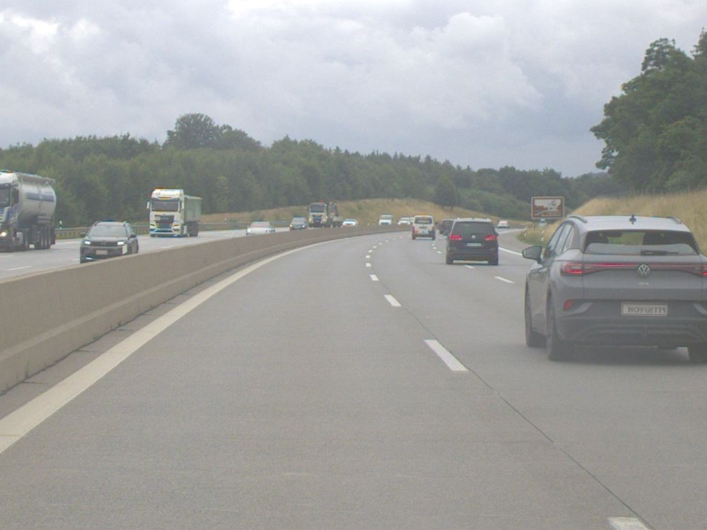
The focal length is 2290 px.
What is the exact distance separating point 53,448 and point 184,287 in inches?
1047

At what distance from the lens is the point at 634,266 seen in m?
22.9

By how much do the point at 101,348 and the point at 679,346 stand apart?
685cm

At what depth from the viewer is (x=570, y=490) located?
1312 centimetres

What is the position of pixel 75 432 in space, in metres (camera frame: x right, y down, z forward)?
(-1.97, 1.18, 16.19)

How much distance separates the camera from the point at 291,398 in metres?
19.4

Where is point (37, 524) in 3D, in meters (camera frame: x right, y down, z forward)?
(-1.58, 1.29, 11.47)

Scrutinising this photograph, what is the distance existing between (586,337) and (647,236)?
1.21 meters

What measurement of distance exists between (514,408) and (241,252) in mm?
45748

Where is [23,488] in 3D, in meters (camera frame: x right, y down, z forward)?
(-1.85, 1.24, 12.83)

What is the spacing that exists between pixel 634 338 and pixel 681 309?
594 mm

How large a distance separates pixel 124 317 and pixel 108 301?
1.53 meters

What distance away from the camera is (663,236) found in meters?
23.1

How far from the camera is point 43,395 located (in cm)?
1912

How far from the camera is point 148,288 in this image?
34563mm

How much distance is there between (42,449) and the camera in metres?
14.8

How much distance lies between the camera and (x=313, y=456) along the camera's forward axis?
582 inches

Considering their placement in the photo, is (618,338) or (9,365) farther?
(618,338)

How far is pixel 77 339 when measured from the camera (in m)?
24.0

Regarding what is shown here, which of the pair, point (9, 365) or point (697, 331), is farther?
point (697, 331)
